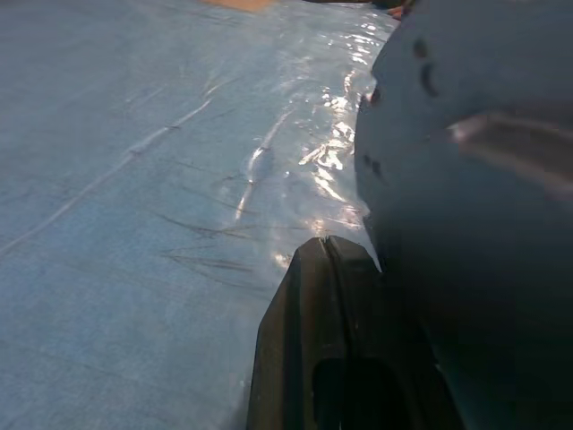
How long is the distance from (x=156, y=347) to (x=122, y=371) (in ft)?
0.039

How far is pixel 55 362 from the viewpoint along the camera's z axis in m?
0.106

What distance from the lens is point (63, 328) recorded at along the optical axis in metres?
0.114

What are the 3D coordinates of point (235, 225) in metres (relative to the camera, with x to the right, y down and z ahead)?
(-0.023, 0.002, 0.163)

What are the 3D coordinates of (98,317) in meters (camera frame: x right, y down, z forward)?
(-0.064, 0.033, 0.119)

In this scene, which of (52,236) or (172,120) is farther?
(172,120)

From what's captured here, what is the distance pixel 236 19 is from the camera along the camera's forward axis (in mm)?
439

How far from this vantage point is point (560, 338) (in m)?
0.051

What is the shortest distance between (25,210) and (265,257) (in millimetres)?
105

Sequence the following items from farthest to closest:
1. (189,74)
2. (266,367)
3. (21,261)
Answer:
1. (189,74)
2. (21,261)
3. (266,367)

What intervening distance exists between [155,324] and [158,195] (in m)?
0.071

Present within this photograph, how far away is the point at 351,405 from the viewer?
0.198 ft

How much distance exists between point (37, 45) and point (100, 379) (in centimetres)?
29.8

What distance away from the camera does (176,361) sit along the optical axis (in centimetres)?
11.2

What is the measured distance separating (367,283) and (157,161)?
0.502 feet

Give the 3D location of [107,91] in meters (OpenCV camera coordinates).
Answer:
(-0.123, -0.089, 0.241)

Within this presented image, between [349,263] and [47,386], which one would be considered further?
[47,386]

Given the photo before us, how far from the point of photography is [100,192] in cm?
16.6

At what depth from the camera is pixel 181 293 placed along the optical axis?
131 millimetres

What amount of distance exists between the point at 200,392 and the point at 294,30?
0.443 meters

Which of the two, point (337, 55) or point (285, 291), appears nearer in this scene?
point (285, 291)

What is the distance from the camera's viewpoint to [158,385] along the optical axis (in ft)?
0.348

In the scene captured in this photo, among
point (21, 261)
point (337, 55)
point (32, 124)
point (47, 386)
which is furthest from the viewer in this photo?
point (337, 55)
